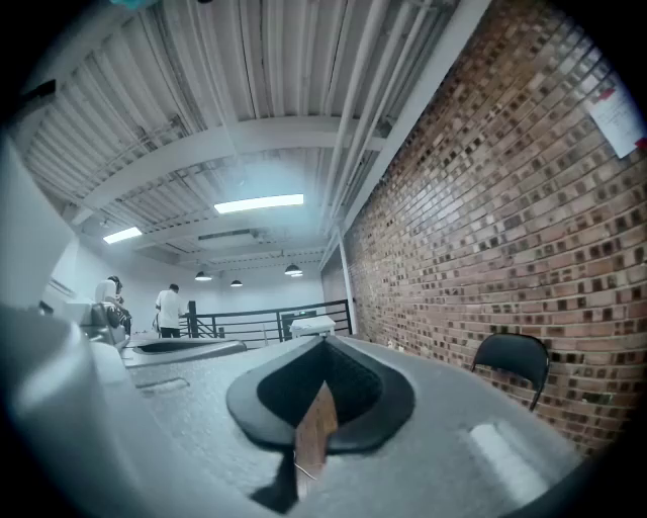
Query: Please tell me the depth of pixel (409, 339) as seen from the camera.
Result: roughly 142.9 centimetres
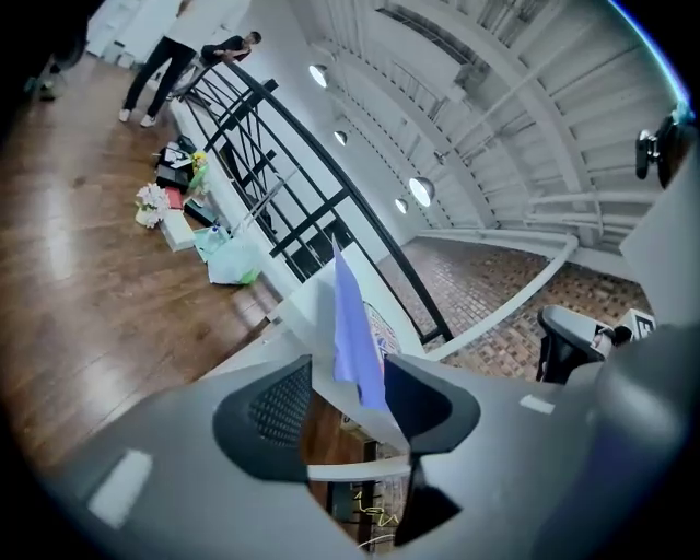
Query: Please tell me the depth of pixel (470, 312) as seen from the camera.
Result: roughly 150.5 centimetres
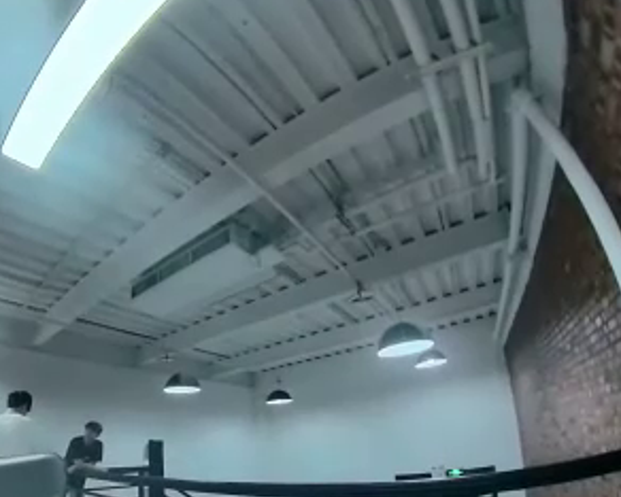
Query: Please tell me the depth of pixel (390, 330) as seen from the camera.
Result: roughly 289.6 centimetres
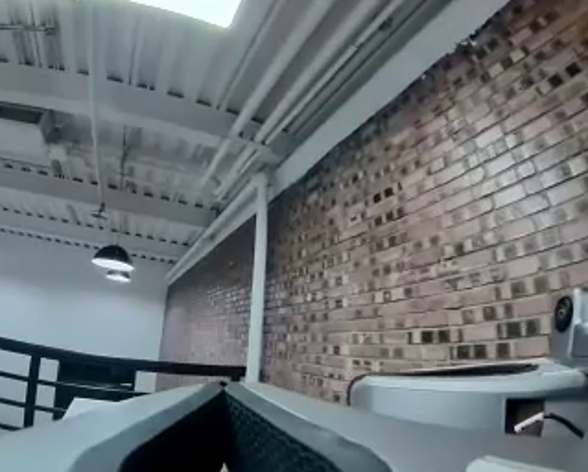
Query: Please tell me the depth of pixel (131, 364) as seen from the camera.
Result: roughly 151.8 centimetres
